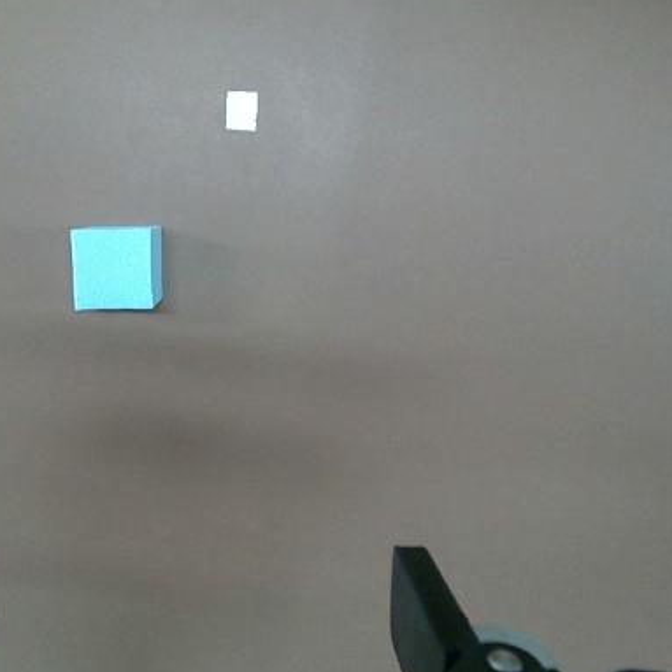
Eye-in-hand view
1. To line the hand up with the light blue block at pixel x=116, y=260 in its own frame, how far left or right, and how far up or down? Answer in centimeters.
The alignment correction needed for the light blue block at pixel x=116, y=260 in the tool frame is 7.9 cm to the left and 6.3 cm up.
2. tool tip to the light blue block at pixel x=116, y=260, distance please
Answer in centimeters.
The light blue block at pixel x=116, y=260 is located 36.0 cm from the end effector's fingertips.
